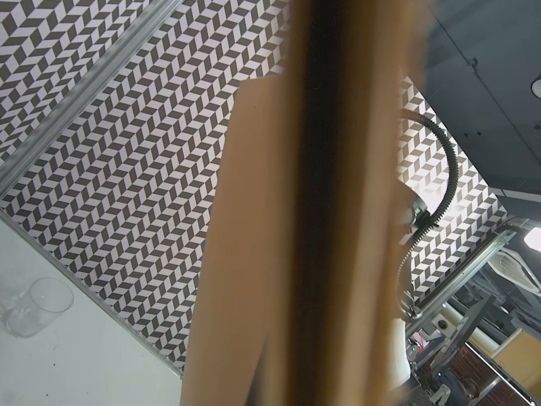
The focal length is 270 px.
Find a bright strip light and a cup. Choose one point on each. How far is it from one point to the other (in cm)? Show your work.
Bright strip light: pixel (540, 238), depth ≈ 63.7 cm
Cup: pixel (46, 300), depth ≈ 47.3 cm
Offset across the image ≈ 103.5 cm
Depth offset = 63.7 - 47.3 = 16.4 cm
Distance = √(offset across the image² + depth offset²) = √(103.5² + 16.4²) = 104.8 cm
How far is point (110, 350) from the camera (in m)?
0.593
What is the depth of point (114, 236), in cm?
68.4
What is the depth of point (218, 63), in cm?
65.6
